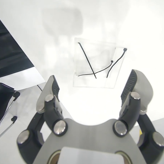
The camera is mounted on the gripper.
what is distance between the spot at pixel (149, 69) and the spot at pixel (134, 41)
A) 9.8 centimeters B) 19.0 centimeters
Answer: A
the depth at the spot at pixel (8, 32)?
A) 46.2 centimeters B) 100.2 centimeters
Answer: A
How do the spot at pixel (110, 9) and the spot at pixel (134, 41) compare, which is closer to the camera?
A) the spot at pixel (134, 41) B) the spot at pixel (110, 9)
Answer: B
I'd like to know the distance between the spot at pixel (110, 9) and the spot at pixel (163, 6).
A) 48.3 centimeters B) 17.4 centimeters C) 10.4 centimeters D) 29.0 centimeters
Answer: C
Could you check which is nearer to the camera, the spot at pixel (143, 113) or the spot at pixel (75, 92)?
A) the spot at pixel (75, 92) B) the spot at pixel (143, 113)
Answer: B
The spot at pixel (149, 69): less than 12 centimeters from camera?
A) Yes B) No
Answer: B
